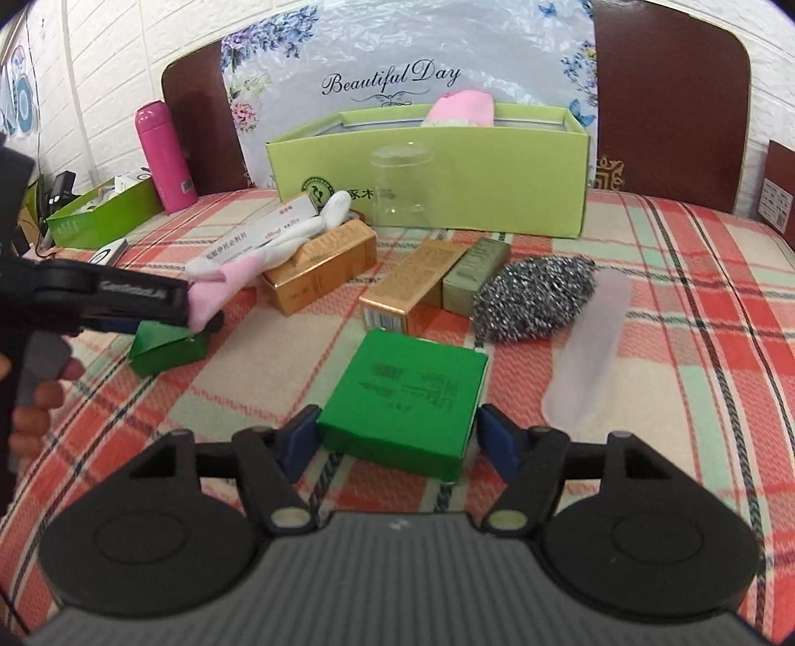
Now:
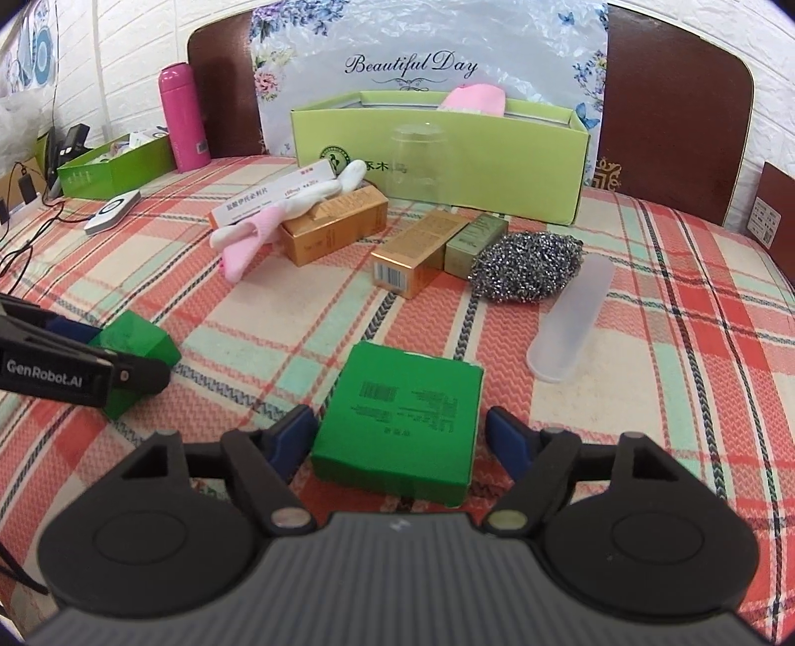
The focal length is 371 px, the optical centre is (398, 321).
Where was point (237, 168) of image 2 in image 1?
[222, 206]
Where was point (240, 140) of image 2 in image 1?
[224, 175]
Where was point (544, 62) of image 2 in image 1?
[530, 60]
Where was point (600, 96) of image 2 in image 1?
[593, 89]
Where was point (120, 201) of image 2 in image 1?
[108, 252]
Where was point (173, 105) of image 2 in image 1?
[153, 145]
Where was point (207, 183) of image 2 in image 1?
[192, 225]
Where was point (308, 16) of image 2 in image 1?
[278, 39]
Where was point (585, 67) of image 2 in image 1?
[574, 60]
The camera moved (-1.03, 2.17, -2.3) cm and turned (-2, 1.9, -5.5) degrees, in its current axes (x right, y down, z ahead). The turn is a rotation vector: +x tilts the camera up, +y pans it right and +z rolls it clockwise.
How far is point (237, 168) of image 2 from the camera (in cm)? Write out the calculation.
Same point in image 1: (222, 206)
Lens distortion: too large to triangulate
Estimated depth ≈ 46.6 cm
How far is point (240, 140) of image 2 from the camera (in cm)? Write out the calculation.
Same point in image 1: (224, 175)
Lens distortion: too large to triangulate
Estimated depth ≈ 52.9 cm
